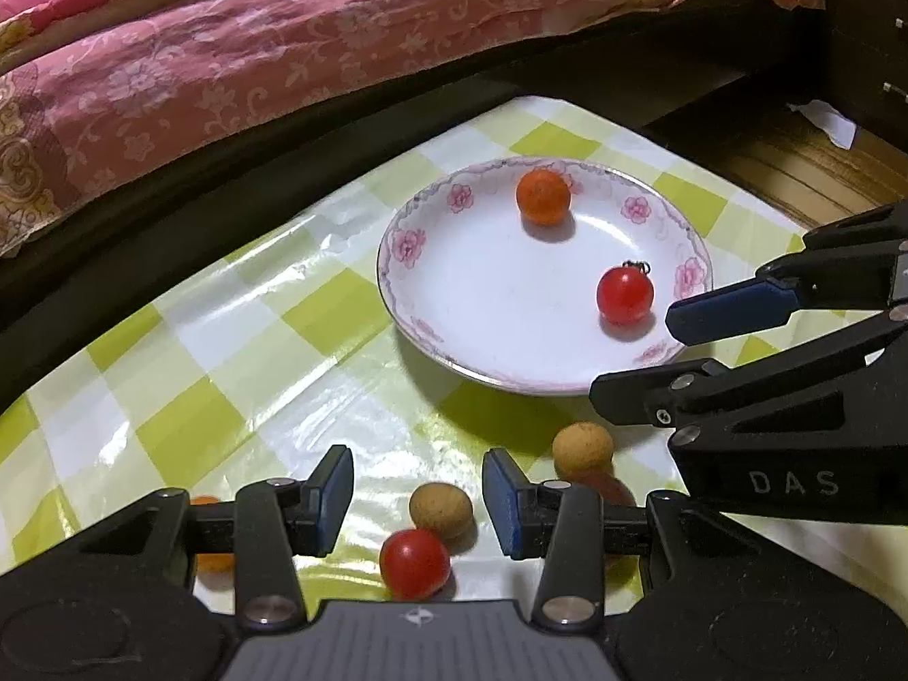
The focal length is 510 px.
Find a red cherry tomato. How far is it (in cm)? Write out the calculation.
Position in the image: (626, 294)
Edges: (617, 266), (632, 324)
Apparent size = sqrt((632 - 617)**2 + (324 - 266)**2) = 60 px
Physical size ~ 3.1 cm
Depth = focal length * physical size / apparent size = 510 * 3.1 / 60 = 26.4 cm
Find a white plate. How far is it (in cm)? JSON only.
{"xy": [482, 337], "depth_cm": 27.0}
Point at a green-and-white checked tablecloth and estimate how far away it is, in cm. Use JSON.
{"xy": [209, 358], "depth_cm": 28.8}
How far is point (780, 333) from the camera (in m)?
0.25
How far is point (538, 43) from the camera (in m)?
0.42
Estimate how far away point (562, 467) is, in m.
0.21
